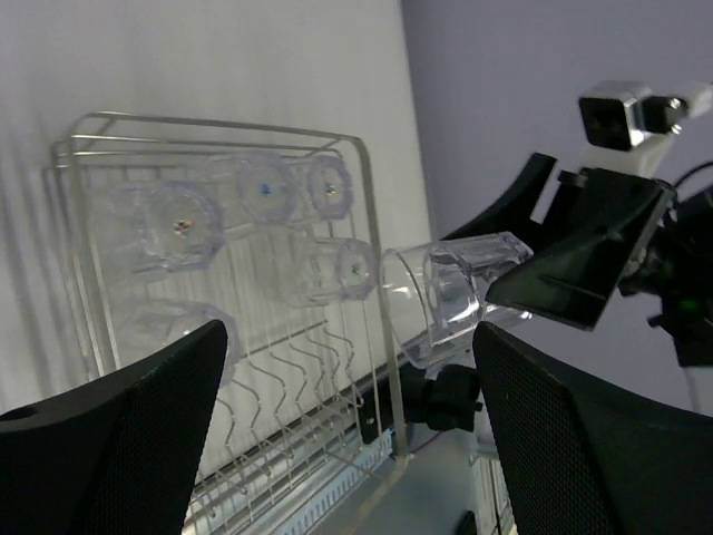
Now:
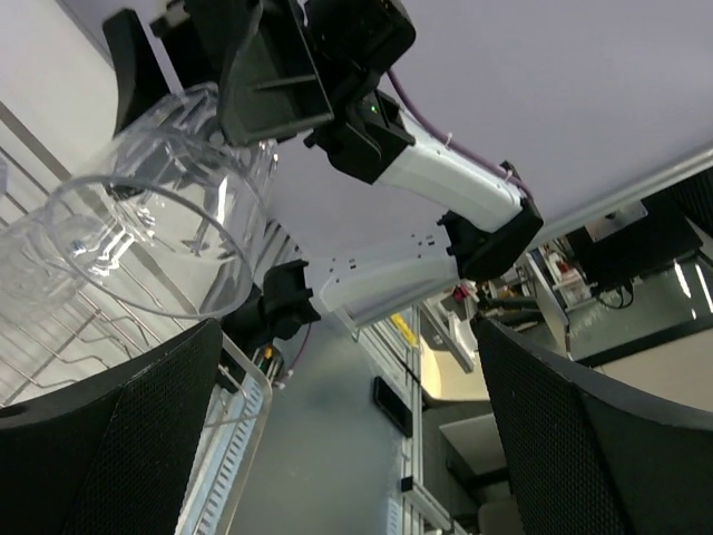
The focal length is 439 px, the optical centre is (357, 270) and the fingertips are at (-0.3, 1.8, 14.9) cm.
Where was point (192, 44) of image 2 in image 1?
[568, 206]
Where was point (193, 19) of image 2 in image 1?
[581, 193]
